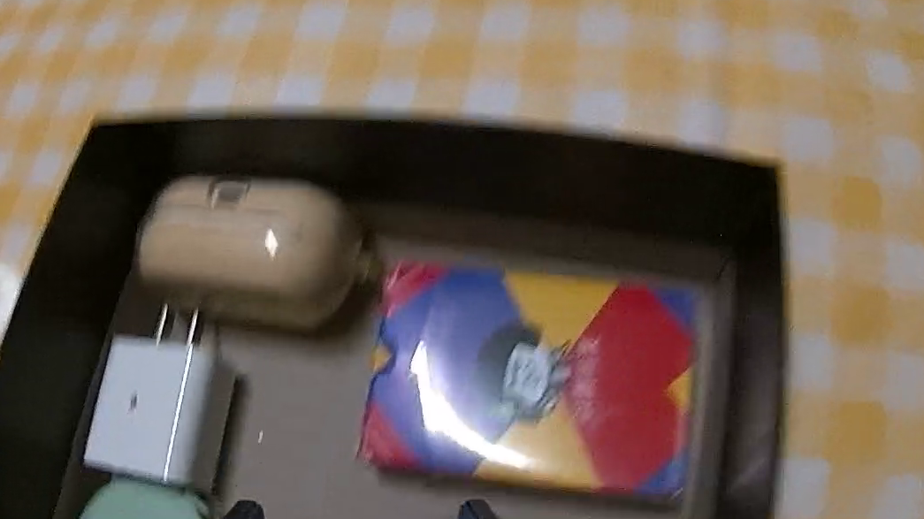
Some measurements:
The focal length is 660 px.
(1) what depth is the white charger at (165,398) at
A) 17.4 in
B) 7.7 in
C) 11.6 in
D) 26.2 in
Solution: B) 7.7 in
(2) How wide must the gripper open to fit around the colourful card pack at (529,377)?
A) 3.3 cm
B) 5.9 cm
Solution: B) 5.9 cm
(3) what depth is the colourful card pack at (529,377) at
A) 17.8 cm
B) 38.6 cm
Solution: A) 17.8 cm
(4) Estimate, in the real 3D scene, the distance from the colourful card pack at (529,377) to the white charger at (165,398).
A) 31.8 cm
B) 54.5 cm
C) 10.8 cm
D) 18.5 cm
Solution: C) 10.8 cm
